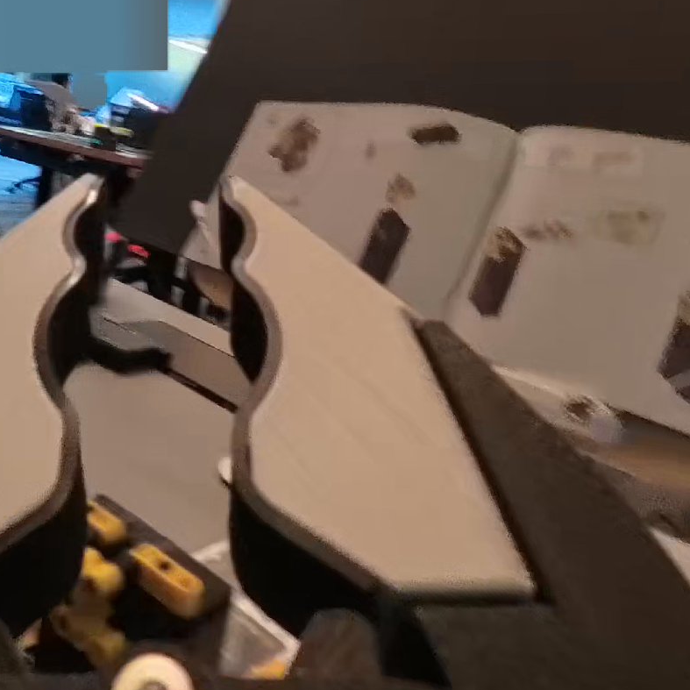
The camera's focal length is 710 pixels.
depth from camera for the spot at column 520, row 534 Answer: ~3.0 inches
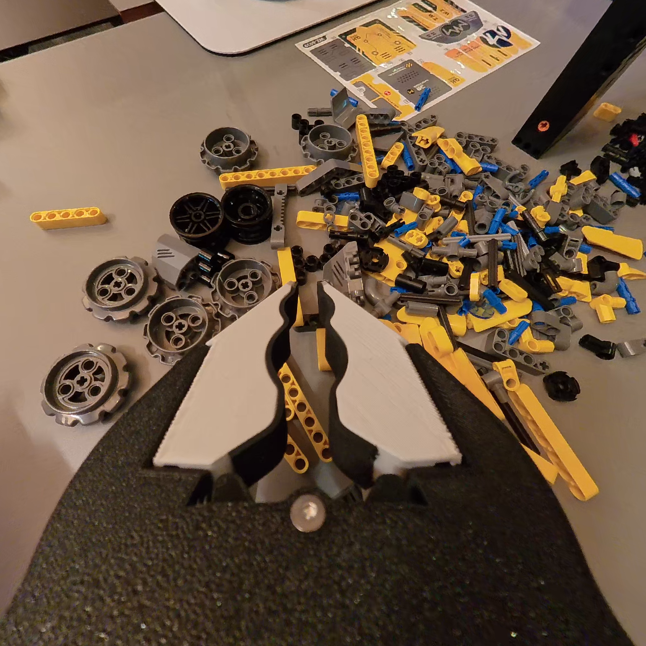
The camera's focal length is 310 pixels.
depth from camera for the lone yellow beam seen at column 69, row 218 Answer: ~7.0 inches
